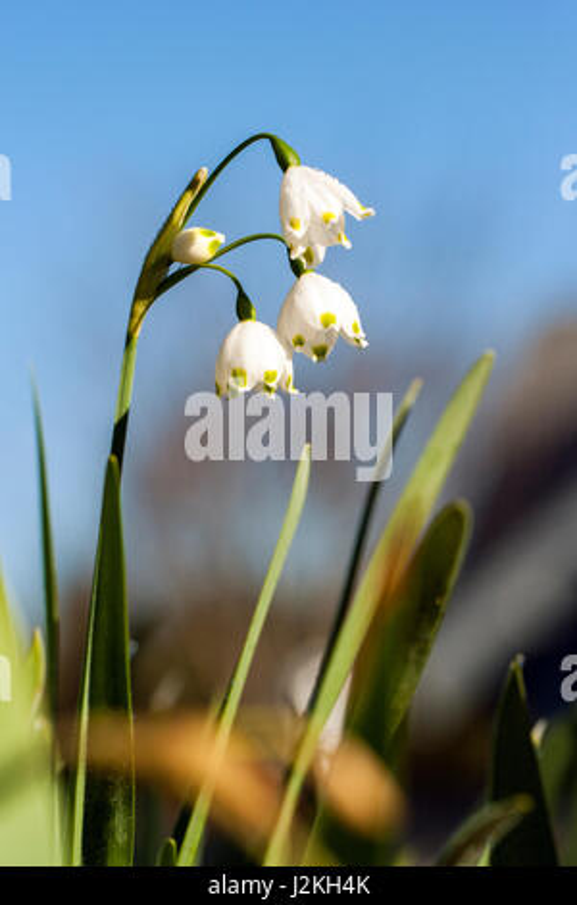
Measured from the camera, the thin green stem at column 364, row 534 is thirty-one centimetres away.
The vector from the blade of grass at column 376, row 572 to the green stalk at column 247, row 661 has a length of three centimetres.
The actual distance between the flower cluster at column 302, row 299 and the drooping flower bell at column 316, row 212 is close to two centimetres.
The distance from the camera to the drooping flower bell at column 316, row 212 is thirty centimetres.
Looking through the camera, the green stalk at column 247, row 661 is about thirty-one centimetres away.
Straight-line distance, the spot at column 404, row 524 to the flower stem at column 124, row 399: six centimetres.
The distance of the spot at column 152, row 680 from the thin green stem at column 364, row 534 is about thirteen centimetres.
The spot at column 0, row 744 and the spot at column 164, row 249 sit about ten centimetres from each other.
